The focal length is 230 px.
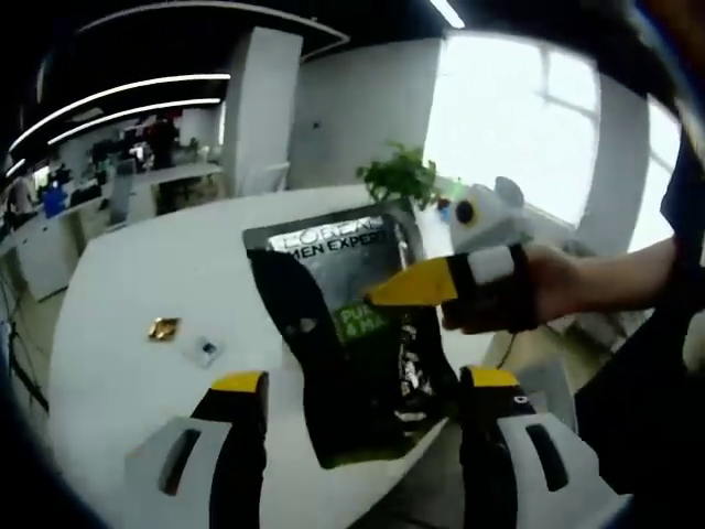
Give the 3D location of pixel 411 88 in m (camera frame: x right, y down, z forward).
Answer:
(0.607, -1.983, 2.069)

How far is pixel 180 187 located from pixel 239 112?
1417 mm

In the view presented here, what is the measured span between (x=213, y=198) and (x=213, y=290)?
326.8 centimetres

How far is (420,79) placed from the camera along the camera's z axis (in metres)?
1.959

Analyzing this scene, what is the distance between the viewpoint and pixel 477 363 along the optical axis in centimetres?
36.8

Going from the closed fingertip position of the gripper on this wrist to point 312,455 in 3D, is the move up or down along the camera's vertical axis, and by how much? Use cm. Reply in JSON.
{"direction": "down", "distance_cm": 18.2}

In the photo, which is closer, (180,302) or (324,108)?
(180,302)

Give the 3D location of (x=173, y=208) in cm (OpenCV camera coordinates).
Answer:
(-267.5, -79.3, 255.4)

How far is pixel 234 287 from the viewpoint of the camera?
0.465 m

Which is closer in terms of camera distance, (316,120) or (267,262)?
(267,262)

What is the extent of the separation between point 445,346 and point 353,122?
9.995ft

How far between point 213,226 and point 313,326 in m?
0.802

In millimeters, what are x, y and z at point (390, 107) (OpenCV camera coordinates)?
(385, -1844, 2312)

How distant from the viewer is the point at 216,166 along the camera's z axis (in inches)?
86.67

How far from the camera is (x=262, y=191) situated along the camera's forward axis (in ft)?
4.291

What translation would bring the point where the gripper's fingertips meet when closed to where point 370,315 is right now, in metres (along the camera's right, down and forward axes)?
(0.010, -0.021, 0.004)

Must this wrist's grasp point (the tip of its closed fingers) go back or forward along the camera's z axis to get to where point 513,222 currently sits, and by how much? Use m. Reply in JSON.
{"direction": "forward", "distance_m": 0.043}

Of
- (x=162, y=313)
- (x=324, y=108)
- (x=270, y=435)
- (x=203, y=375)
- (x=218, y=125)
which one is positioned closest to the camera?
(x=270, y=435)

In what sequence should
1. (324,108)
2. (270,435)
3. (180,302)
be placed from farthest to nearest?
1. (324,108)
2. (180,302)
3. (270,435)

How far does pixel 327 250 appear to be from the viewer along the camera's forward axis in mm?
135

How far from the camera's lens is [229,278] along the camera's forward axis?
489 mm

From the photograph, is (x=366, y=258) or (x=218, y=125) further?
(x=218, y=125)

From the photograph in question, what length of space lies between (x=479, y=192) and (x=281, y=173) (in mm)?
1425

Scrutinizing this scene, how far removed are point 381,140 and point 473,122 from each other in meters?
1.130

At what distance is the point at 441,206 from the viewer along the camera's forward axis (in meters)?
1.331

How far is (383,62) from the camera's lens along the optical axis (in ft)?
6.875

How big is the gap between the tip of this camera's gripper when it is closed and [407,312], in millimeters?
40
